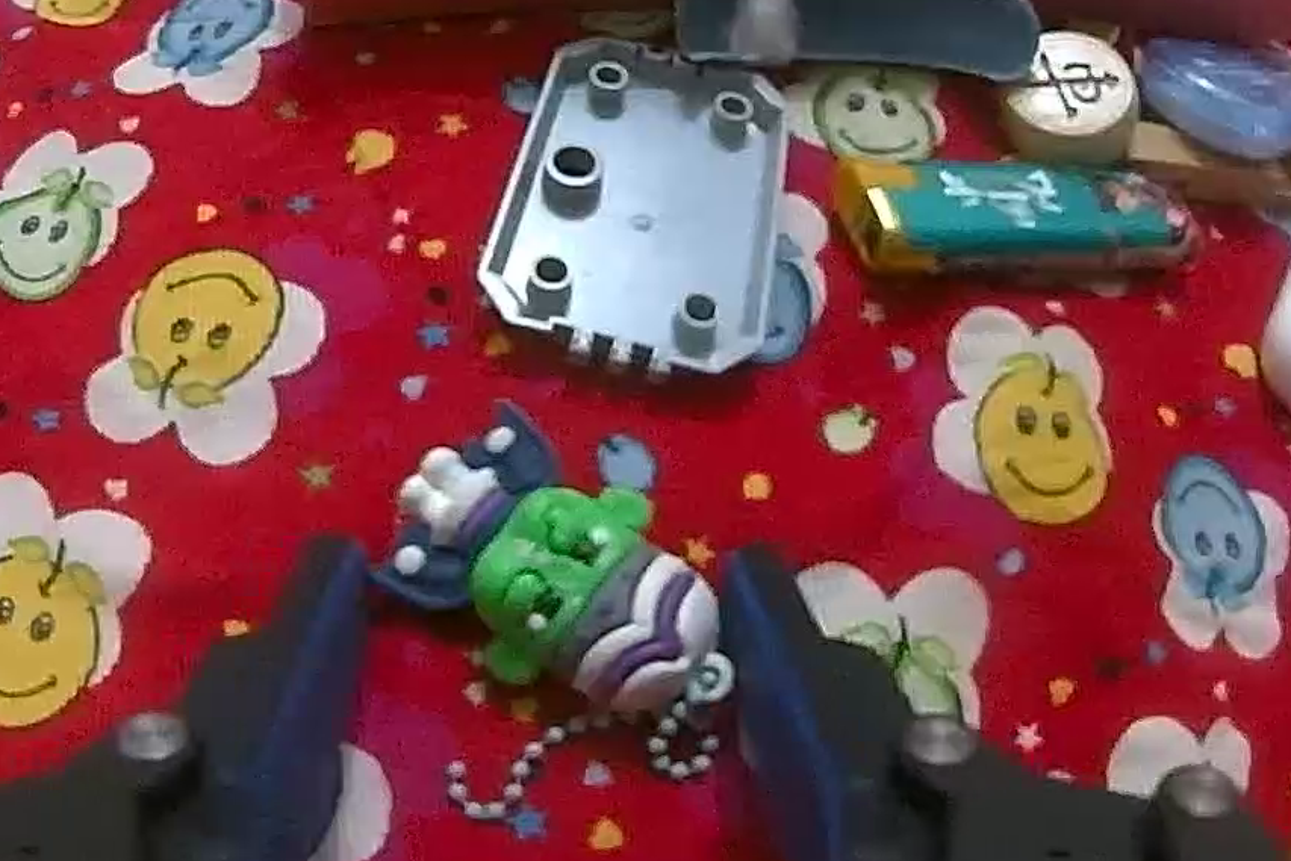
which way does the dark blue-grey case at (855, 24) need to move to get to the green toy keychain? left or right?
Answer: left
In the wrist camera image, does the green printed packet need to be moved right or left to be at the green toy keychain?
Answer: left
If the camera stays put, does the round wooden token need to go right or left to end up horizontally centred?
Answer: left
